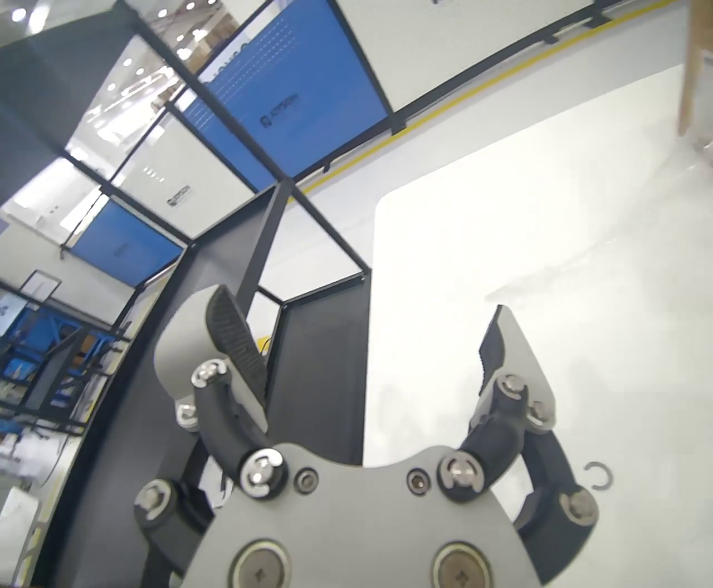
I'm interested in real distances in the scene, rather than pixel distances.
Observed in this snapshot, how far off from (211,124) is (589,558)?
2.96 metres

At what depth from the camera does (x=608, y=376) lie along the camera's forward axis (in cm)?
20.1

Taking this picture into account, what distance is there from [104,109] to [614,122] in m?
4.82

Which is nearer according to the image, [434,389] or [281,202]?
[434,389]

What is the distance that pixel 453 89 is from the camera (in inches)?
78.35

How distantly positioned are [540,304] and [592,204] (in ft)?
0.45

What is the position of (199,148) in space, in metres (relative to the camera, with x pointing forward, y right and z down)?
(2.307, -1.472, -1.309)

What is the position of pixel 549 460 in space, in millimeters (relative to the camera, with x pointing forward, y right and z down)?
(72, 52, 47)

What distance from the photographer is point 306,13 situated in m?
1.64

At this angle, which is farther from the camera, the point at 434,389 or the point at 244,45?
the point at 244,45

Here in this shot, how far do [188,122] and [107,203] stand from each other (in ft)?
4.14

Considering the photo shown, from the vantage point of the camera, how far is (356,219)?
178.8 cm

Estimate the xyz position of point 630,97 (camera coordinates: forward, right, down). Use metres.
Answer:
(0.320, 0.367, -0.272)

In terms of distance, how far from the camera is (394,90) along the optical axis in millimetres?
2007

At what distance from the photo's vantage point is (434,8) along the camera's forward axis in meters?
1.60

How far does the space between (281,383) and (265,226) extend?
0.49m

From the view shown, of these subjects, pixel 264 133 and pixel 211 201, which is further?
pixel 211 201

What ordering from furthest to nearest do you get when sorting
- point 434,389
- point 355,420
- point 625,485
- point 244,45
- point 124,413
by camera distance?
point 244,45 → point 355,420 → point 124,413 → point 434,389 → point 625,485

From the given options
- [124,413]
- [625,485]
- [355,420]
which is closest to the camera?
[625,485]

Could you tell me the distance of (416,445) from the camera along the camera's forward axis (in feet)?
0.82

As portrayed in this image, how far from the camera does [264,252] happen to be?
443 mm

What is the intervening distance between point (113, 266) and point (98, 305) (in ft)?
1.57

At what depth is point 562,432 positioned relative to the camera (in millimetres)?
200
